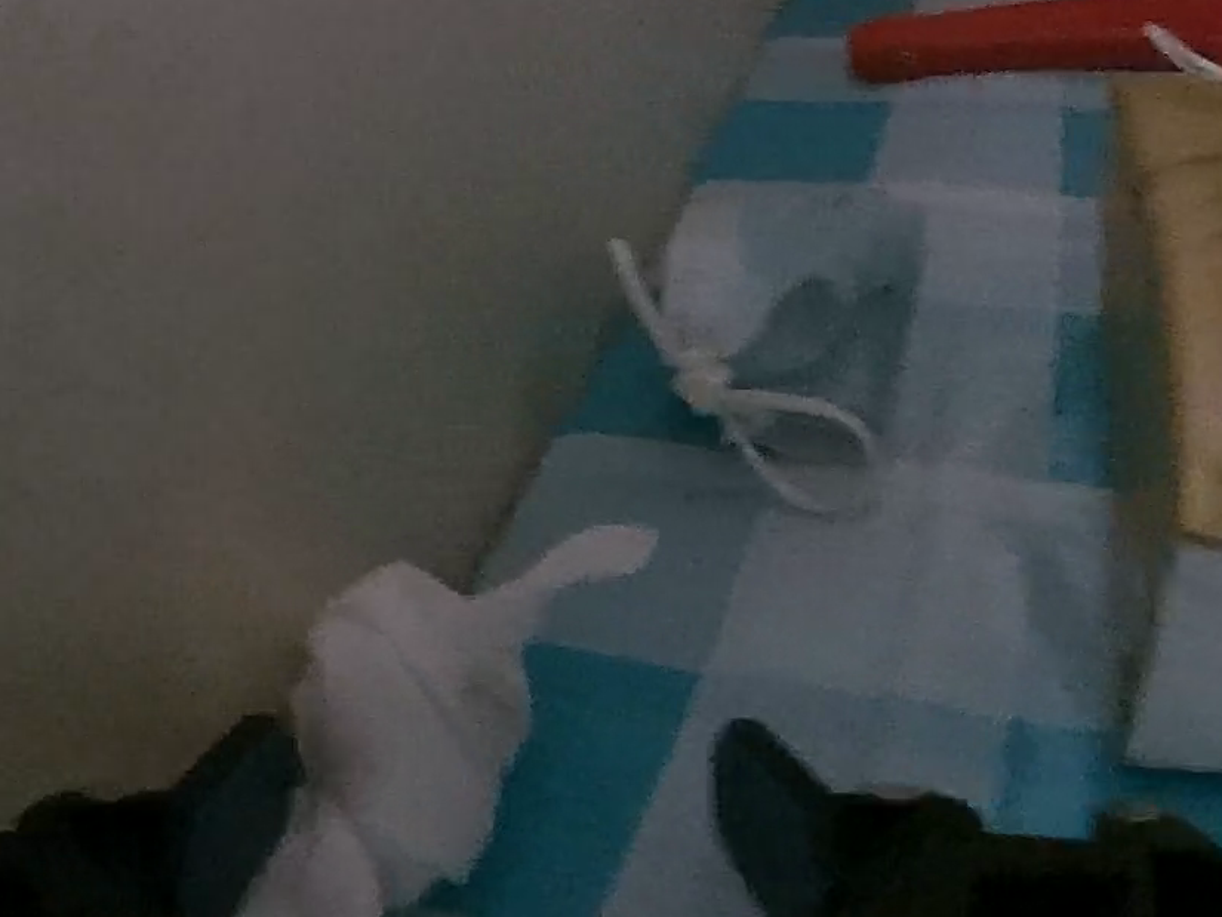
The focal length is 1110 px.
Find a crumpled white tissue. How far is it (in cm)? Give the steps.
Location: (402, 742)
Edge pixels: (293, 707), (492, 821)
Size in the image = sqrt((492 - 293)^2 + (821 - 707)^2) = 229 px
Actual size: about 3.3 cm
Depth = focal length * actual size / size in the image = 1110 * 3.3 / 229 = 16.0 cm
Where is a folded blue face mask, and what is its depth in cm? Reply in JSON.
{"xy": [776, 328], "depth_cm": 20.5}
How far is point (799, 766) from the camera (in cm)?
11.4
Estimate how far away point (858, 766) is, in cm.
16.5
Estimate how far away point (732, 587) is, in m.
0.199
